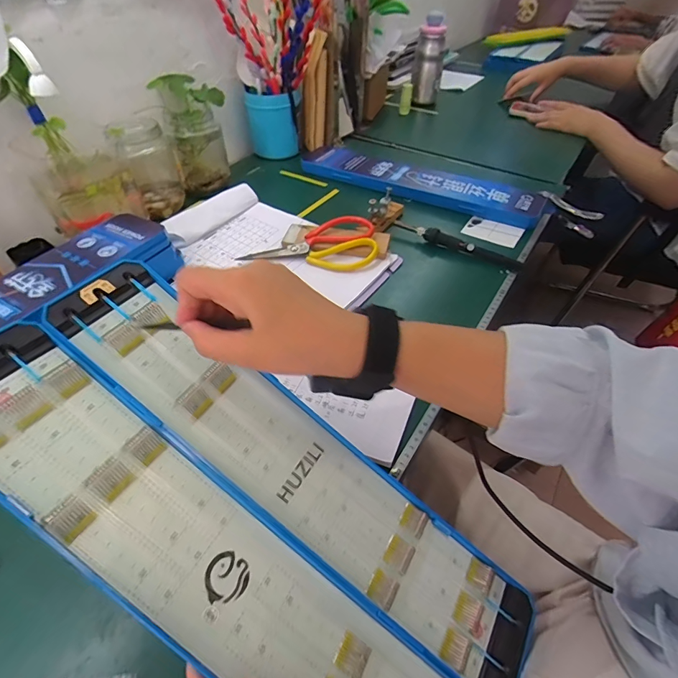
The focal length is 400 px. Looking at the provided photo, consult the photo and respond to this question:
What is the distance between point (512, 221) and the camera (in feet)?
2.127

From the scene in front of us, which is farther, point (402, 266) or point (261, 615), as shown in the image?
point (402, 266)

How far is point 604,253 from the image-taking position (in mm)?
1022

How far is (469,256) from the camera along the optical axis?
594 millimetres

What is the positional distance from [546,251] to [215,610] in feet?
5.333

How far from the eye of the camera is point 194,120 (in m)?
0.674

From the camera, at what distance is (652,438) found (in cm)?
23.1

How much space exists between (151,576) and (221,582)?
4.4cm

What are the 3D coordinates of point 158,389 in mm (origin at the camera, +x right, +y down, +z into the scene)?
(-135, 38, 299)

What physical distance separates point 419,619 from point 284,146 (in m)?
0.863

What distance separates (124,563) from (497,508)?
0.336 m

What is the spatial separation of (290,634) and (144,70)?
2.602 feet

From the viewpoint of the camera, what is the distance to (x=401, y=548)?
1.047 feet

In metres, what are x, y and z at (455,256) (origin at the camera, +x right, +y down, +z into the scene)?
(0.177, -0.125, 0.605)

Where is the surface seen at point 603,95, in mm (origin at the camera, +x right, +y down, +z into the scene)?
(775, -712, 1170)

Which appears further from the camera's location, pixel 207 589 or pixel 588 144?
pixel 588 144

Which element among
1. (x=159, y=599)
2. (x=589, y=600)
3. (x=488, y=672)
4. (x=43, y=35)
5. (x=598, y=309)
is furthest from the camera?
(x=598, y=309)

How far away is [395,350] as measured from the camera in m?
0.251

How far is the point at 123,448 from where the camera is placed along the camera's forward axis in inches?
10.66

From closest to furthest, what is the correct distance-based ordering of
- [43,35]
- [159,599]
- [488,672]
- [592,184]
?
[159,599]
[488,672]
[43,35]
[592,184]

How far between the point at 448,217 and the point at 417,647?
0.603m

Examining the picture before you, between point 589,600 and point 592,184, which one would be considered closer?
point 589,600

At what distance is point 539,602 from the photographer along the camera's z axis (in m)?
0.363
